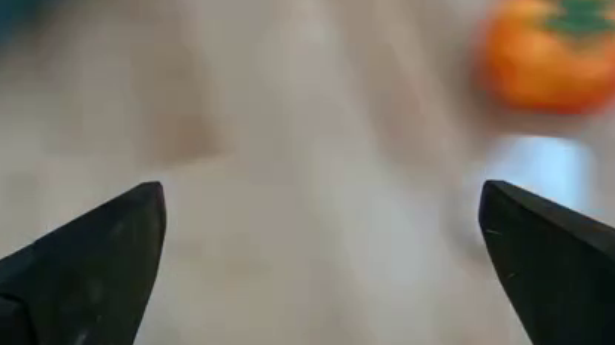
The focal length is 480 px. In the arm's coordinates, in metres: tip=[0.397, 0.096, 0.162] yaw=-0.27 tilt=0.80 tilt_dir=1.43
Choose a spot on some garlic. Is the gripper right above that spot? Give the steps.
Garlic: at (540, 172)
Going straight down, the gripper lands at: (336, 286)
Gap right in the image ≈ 0.095 m
Gap up in the image ≈ 0.044 m
Image right, in the arm's axes = (cos(yaw), sin(yaw)) = (cos(-0.27), sin(-0.27)) = (0.964, -0.267)
Image up, in the arm's axes = (-sin(yaw), cos(yaw)) = (0.267, 0.964)
Move = gap right · image right + gap up · image up = 0.095 · (0.964, -0.267) + 0.044 · (0.267, 0.964) = (0.103, 0.017) m
New position = tip + move = (0.397, 0.096) + (0.103, 0.017) = (0.500, 0.113) m
Distance to move = √(0.103² + 0.017²) = 0.104 m
Lined up (within 0.02 m)? 0.104 ≥ 0.02, so no
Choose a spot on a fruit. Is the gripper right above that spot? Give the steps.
Fruit: at (562, 46)
Going straight down, the gripper lands at: (336, 286)
Gap right in the image ≈ 0.114 m
Gap up in the image ≈ 0.103 m
Image right, in the arm's axes = (cos(yaw), sin(yaw)) = (cos(-0.27), sin(-0.27)) = (0.964, -0.267)
Image up, in the arm's axes = (-sin(yaw), cos(yaw)) = (0.267, 0.964)
Move = gap right · image right + gap up · image up = 0.114 · (0.964, -0.267) + 0.103 · (0.267, 0.964) = (0.137, 0.069) m
New position = tip + move = (0.397, 0.096) + (0.137, 0.069) = (0.534, 0.165) m
Distance to move = √(0.137² + 0.069²) = 0.153 m
Lined up (within 0.02 m)? 0.153 ≥ 0.02, so no
